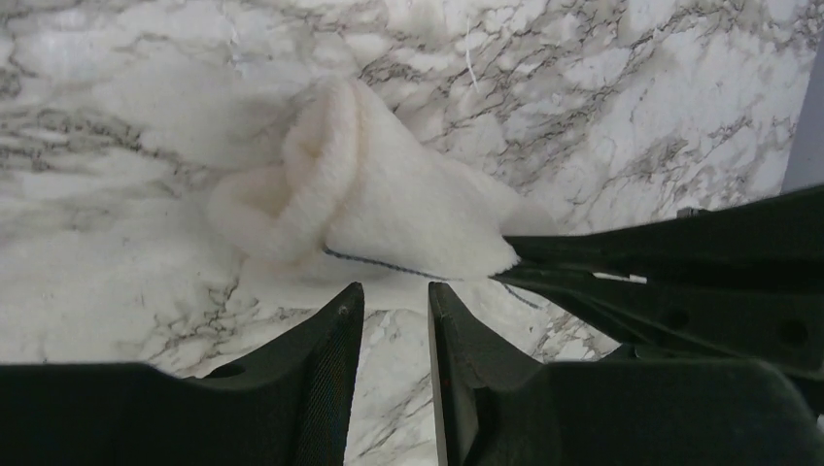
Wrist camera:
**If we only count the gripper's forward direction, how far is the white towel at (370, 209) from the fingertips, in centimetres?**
1.7 cm

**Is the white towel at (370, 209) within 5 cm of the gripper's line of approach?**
yes

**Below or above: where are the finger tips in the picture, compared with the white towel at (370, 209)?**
below

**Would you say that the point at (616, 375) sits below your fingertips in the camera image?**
yes

